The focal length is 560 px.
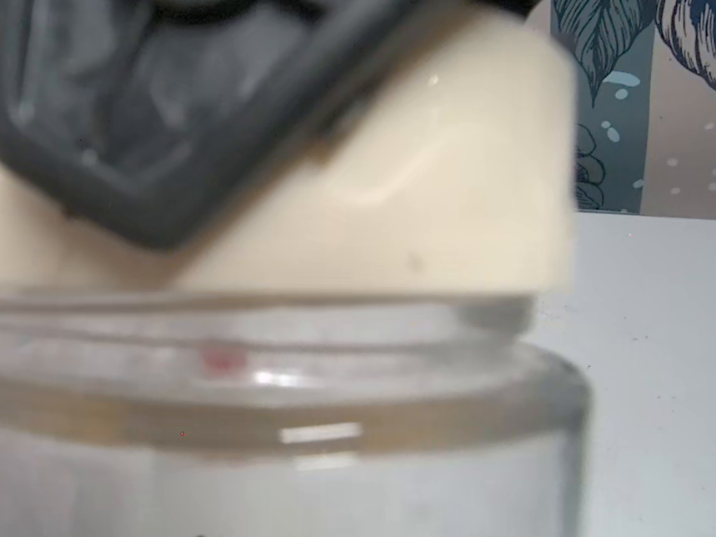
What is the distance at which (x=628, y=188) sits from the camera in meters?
0.730

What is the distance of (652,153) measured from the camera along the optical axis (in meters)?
0.699

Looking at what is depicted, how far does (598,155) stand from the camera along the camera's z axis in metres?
0.721

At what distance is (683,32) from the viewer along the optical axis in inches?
24.76

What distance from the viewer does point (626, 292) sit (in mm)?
576

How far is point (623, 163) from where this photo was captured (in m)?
0.716

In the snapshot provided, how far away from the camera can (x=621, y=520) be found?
412 millimetres

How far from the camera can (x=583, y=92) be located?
688 mm

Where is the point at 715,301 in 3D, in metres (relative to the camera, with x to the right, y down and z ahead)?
(0.269, 0.028, 0.552)

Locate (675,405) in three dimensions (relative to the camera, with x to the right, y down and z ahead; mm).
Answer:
(211, 93, 477)

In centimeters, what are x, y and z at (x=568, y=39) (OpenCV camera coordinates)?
(19.4, -21.1, 66.2)

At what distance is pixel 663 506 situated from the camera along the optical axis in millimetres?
417
